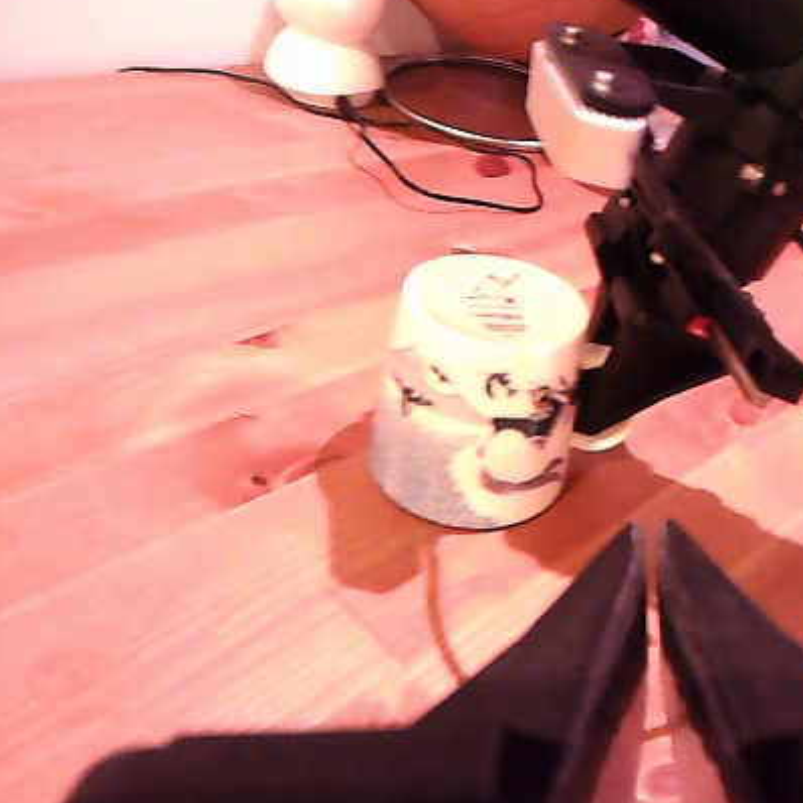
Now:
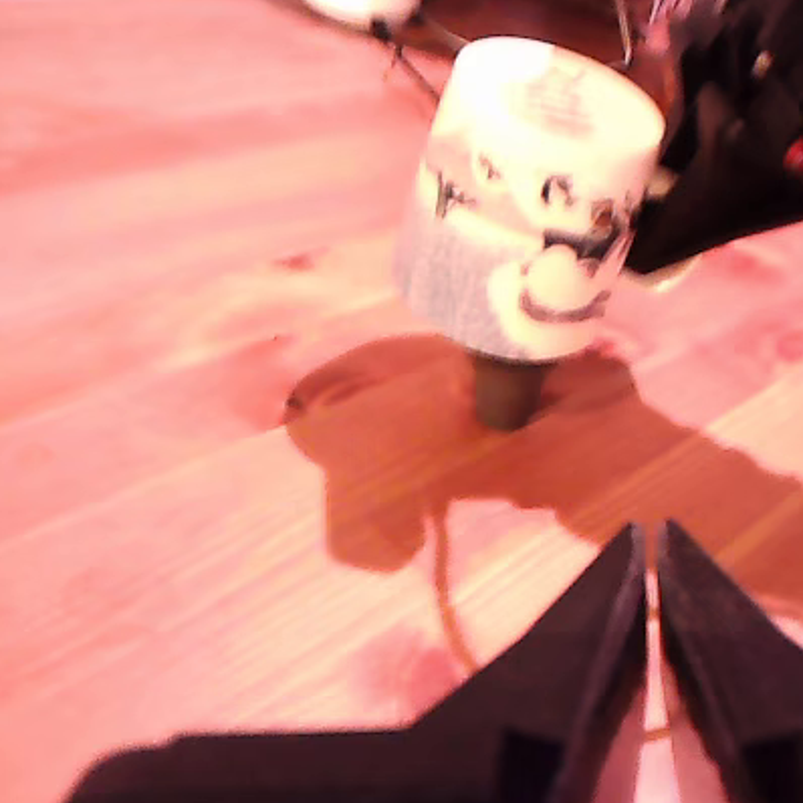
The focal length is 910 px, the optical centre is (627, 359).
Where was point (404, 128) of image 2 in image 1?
[370, 203]
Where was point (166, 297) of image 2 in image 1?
[133, 378]
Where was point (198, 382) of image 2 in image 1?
[164, 461]
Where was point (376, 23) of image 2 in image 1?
[341, 101]
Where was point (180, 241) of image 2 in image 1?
[147, 321]
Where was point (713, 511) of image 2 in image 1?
hidden
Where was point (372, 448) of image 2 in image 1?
[335, 522]
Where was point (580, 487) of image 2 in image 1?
[540, 554]
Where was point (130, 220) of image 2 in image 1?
[97, 303]
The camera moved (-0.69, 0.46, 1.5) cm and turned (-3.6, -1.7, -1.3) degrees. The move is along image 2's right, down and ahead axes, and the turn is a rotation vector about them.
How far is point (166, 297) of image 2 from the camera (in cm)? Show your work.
Same point in image 1: (133, 378)
Lens distortion: small
With the camera's turn undone = (133, 378) rotated by (3.6, 1.7, 1.3) degrees = (167, 310)
Disparity in y = 310 - 297 = 13 px
Pixels from centre = 310 - 359 = -49 px
Depth = (focal length * move down - pixels from centre * move ahead) / disparity = (910 * 0.46 - (-49) * 1.5) / 13 = (418.6 - (-73.5)) / 13 = 492.1 / 13 = 37.9 cm
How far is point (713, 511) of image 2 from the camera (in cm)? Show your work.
Same point in image 1: hidden, so can't triangulate
Estimated depth ~ 35.4 cm
